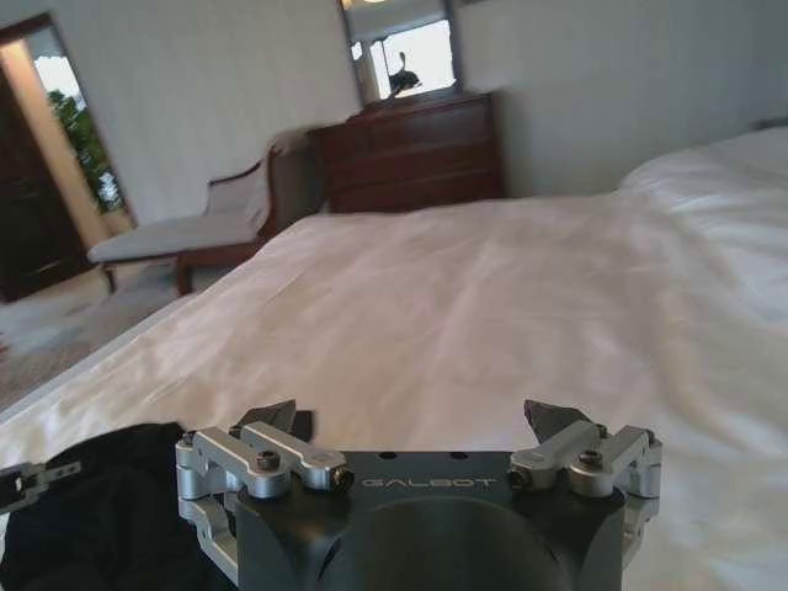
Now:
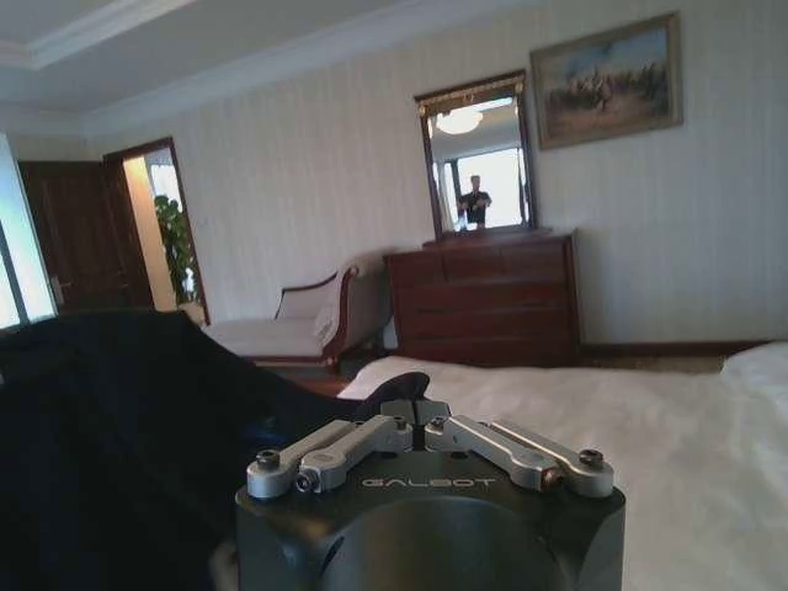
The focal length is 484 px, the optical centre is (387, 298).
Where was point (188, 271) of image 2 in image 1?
[105, 178]
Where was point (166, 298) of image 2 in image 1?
[85, 209]
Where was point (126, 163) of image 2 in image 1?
[3, 49]
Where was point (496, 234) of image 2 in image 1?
[422, 100]
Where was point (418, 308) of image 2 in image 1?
[349, 185]
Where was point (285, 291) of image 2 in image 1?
[212, 184]
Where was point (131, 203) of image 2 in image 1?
[19, 101]
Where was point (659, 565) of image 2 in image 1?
[533, 305]
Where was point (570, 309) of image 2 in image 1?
[497, 170]
